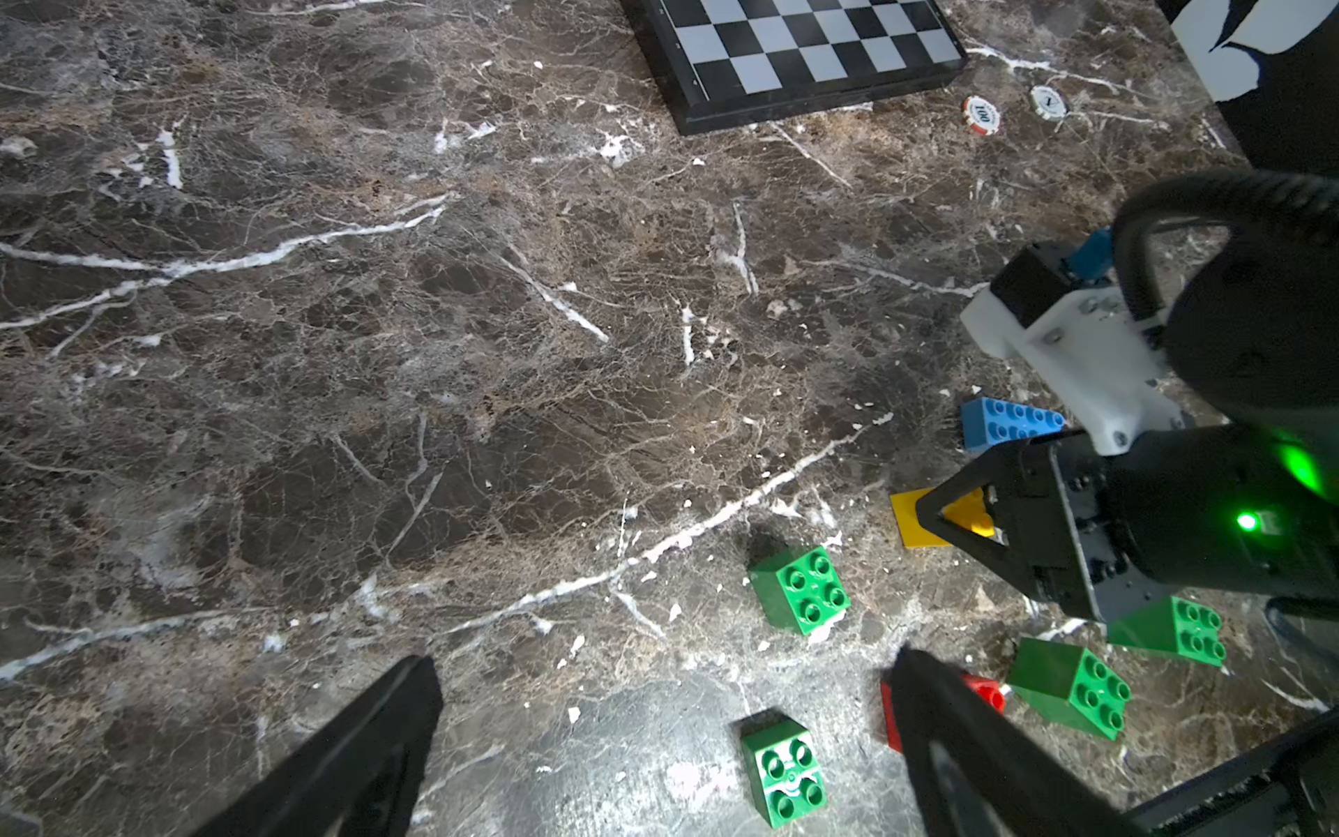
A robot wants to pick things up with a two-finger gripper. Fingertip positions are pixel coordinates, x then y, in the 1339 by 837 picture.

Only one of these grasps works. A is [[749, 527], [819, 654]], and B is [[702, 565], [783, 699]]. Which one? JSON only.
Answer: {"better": "A", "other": "misses"}

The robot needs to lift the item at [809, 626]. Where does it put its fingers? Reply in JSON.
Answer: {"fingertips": [[746, 526], [829, 649]]}

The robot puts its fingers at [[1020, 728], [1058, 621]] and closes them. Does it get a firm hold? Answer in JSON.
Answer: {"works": true}

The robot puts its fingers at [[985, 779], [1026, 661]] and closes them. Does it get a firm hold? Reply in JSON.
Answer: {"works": false, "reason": "finger_hits_object"}

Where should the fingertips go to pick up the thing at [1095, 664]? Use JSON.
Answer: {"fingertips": [[1015, 733], [1066, 621]]}

